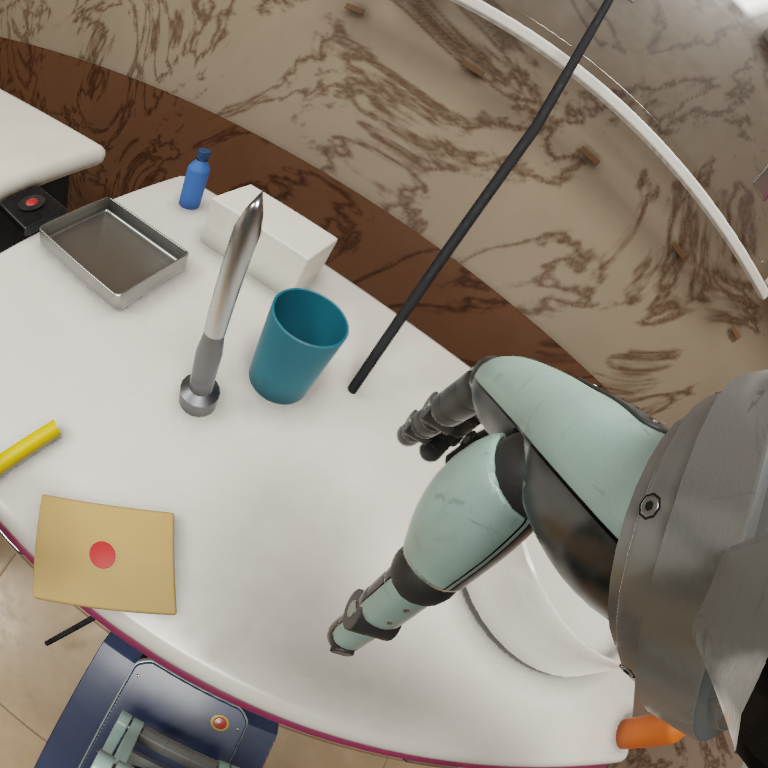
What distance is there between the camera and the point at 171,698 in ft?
1.91

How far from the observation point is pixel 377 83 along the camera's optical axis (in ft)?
2.15

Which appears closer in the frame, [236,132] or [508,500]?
[508,500]

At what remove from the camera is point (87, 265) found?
412mm

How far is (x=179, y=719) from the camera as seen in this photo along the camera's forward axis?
21.89 inches

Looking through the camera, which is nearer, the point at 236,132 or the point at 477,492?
the point at 477,492

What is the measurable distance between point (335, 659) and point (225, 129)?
1.14m

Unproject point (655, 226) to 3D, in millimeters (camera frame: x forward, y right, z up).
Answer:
(652, 613, 356)

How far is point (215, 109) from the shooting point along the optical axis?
0.77 metres

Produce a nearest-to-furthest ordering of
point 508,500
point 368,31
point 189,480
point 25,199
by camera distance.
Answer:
point 508,500, point 189,480, point 25,199, point 368,31

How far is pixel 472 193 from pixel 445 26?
0.40 meters

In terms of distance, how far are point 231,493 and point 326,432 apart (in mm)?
153

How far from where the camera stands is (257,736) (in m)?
0.66

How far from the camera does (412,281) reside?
3.070 ft

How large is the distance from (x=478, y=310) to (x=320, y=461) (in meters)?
0.64

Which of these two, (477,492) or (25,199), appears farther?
(25,199)

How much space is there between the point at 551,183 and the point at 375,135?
40.7 centimetres

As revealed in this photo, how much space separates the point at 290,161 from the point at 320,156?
8.3 centimetres

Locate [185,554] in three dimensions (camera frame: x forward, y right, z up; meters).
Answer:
(0.304, -0.190, -0.163)

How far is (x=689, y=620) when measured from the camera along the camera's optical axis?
0.03 metres

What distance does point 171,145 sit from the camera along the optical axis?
85.5 centimetres

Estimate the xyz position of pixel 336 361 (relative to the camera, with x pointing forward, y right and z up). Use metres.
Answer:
(0.568, -0.072, 0.034)

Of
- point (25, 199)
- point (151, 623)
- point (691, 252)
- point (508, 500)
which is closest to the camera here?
point (508, 500)
